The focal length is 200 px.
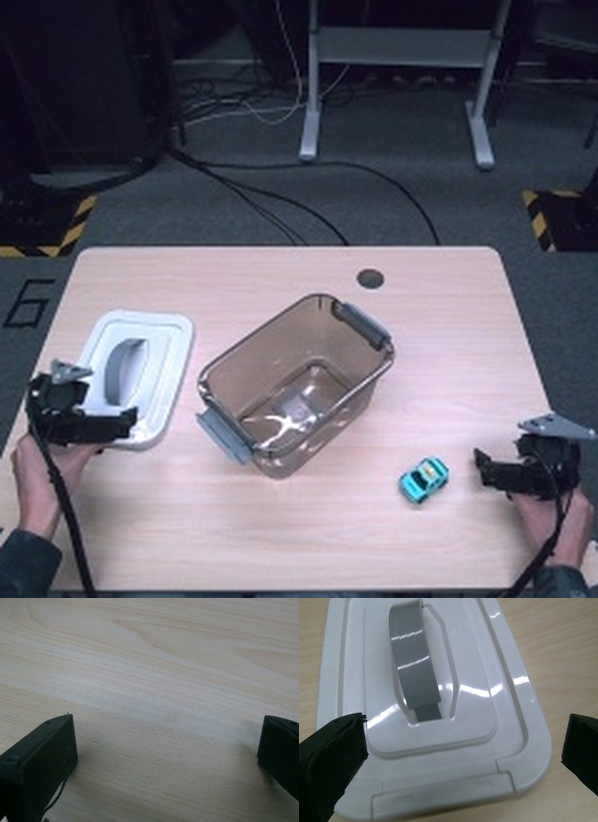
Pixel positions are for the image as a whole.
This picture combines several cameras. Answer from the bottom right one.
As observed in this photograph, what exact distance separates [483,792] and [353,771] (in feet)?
0.29

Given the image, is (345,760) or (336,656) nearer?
(345,760)

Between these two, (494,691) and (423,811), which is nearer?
(423,811)

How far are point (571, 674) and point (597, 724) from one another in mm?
132

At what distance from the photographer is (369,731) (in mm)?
148

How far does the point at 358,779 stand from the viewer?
13.6cm

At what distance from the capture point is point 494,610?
20.8 centimetres

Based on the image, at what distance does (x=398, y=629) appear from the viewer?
148 millimetres

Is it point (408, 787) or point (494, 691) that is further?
point (494, 691)

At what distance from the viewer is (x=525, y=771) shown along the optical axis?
138 millimetres

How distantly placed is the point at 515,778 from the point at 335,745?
0.372 feet

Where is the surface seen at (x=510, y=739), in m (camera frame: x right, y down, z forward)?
(0.047, 0.022, 0.153)

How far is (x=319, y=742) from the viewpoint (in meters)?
0.06

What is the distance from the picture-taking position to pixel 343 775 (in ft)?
0.23

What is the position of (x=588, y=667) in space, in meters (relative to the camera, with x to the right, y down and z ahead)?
(0.129, -0.039, 0.188)

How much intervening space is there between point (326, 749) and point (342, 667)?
14.1cm

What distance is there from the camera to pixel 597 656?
193 millimetres

